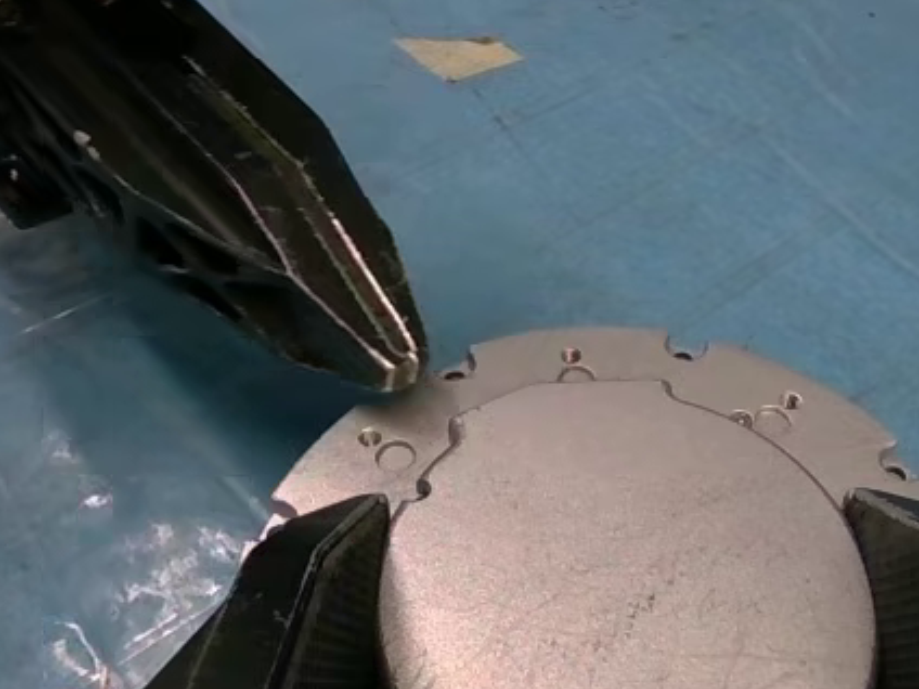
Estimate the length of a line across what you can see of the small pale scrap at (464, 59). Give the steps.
Actual span: about 2.9 cm
Edge pixels: (415, 59), (521, 59)
Span in pixels = 521 - 415 = 106 px
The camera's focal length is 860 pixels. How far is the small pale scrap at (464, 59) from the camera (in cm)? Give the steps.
Depth = focal length * actual span / span in pixels = 860 * 2.9 / 106 = 23.5 cm
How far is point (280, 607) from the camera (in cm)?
7.5
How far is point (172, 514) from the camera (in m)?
0.148
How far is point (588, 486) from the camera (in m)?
0.101
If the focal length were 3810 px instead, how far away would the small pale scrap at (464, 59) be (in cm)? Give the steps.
Depth = focal length * actual span / span in pixels = 3810 * 2.9 / 106 = 104.2 cm
